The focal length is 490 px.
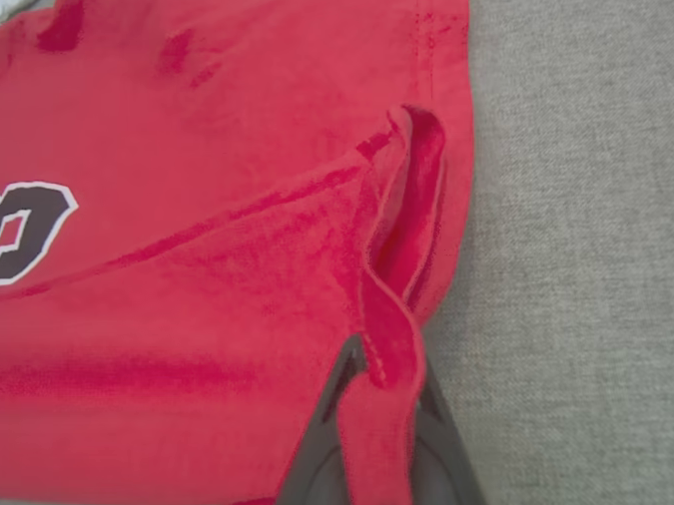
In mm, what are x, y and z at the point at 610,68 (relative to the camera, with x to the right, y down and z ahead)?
(82, -55, 147)

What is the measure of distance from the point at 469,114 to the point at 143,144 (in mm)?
116

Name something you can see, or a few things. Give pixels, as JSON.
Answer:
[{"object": "bunched red hem", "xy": [388, 369]}]

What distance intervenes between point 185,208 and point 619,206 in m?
0.128

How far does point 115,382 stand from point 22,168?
113 mm

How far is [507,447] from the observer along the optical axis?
0.107 m

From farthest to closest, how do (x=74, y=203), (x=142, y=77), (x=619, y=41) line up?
(x=142, y=77)
(x=74, y=203)
(x=619, y=41)

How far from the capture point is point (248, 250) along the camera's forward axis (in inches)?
5.57

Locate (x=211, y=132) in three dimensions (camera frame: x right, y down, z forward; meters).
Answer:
(-0.043, -0.041, 0.178)

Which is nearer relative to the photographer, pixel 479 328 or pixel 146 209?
pixel 479 328

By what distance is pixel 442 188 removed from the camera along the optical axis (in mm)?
132

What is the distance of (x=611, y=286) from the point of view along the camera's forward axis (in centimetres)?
11.6

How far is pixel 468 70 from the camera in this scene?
15.9 cm

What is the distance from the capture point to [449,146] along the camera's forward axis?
0.143m

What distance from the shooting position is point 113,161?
0.616ft

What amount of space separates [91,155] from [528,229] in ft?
0.521

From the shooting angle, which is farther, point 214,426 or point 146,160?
point 146,160

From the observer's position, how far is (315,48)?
0.587 feet
